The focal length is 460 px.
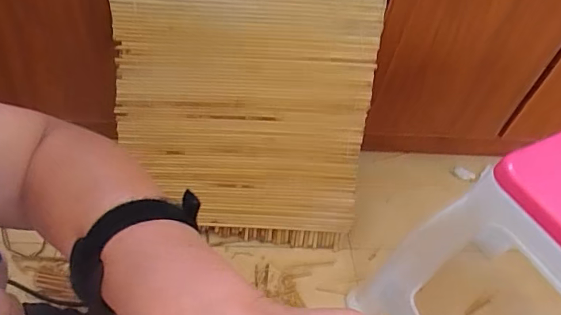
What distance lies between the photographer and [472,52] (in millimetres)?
905

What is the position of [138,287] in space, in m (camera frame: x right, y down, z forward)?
(-0.066, 0.060, 0.214)

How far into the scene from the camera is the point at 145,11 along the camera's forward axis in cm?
71.2

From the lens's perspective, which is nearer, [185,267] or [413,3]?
[185,267]

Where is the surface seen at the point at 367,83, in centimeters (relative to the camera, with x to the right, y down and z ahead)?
(15.5, -13.3, 82.4)

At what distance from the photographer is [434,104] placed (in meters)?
0.992

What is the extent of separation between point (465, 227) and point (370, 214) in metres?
0.516

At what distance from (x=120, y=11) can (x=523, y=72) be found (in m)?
0.777

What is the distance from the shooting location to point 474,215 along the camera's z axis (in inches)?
24.38

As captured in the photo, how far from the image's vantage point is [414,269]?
704 millimetres

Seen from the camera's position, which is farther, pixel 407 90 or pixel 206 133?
pixel 407 90

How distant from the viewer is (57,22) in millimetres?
792

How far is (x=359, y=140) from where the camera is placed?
0.869 meters

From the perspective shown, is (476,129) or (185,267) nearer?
(185,267)

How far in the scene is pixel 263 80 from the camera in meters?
0.799

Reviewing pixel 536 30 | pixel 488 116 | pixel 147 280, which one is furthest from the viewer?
pixel 488 116

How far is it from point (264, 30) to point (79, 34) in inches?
13.38

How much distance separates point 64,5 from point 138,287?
2.334 ft

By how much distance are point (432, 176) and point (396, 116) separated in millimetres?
208

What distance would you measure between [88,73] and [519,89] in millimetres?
870

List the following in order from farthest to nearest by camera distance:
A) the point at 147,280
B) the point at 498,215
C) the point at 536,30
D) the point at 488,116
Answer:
the point at 488,116 → the point at 536,30 → the point at 498,215 → the point at 147,280

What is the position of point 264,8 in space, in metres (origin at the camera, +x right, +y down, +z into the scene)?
(-0.025, -0.243, 0.741)

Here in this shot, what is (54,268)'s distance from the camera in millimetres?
846
